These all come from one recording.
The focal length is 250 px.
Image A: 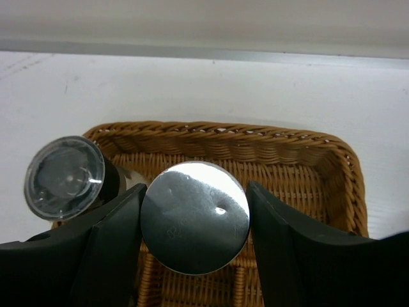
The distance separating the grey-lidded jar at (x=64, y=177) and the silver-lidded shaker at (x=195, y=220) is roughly 112 mm.
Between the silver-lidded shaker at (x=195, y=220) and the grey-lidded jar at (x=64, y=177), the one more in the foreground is the silver-lidded shaker.
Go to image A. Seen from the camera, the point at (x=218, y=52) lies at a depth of 374 mm.
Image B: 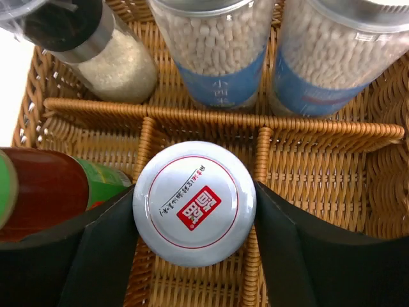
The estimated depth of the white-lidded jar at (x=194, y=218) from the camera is 114 mm.
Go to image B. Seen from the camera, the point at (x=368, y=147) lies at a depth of 183 mm.
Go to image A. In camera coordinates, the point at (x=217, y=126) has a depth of 262 mm.
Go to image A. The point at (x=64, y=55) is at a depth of 407 mm.
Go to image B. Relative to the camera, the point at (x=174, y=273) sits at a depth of 210 mm.
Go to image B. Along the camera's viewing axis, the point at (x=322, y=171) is 207 mm out.
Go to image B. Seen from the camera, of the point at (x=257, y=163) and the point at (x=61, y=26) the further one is the point at (x=257, y=163).
